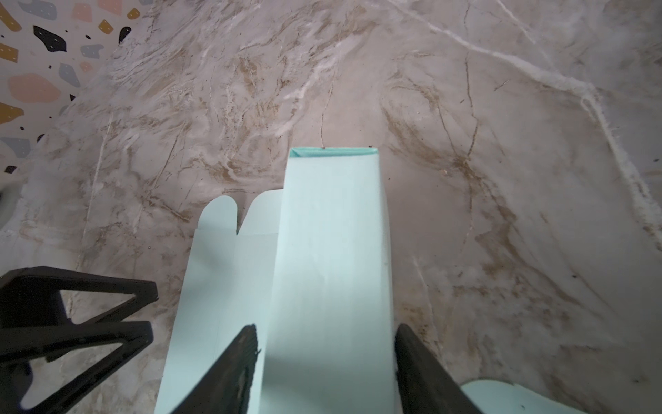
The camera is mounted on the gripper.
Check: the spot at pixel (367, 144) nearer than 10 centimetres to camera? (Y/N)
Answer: N
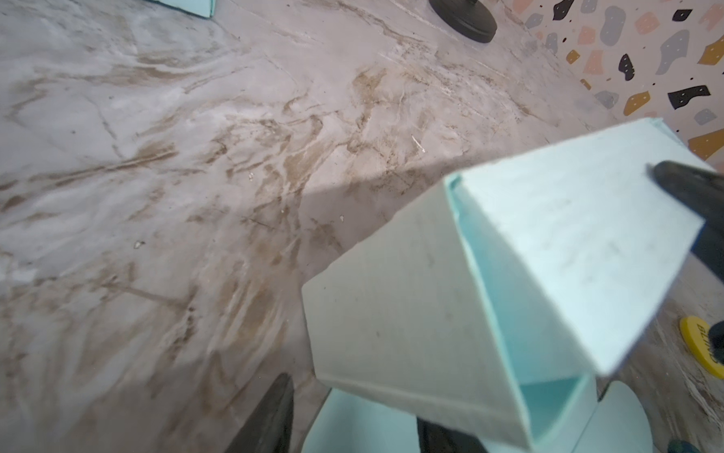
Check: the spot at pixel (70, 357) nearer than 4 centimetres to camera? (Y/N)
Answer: N
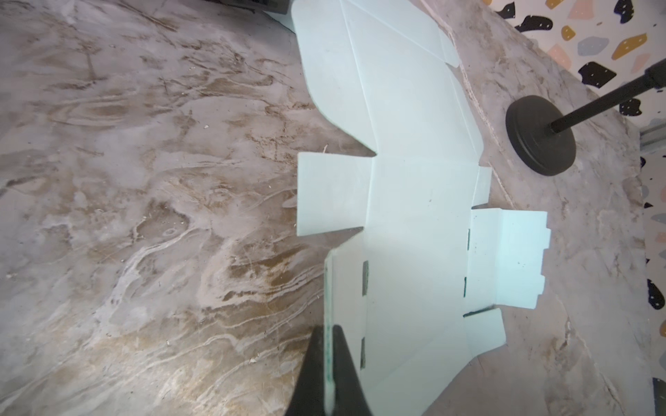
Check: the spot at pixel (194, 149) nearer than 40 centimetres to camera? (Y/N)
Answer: Y
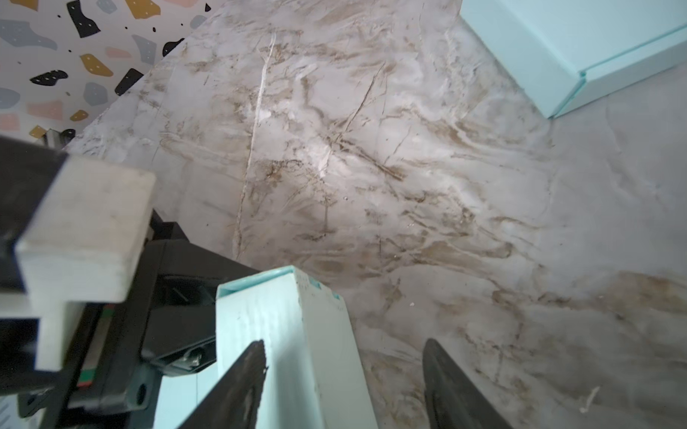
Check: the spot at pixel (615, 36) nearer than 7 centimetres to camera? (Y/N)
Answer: N
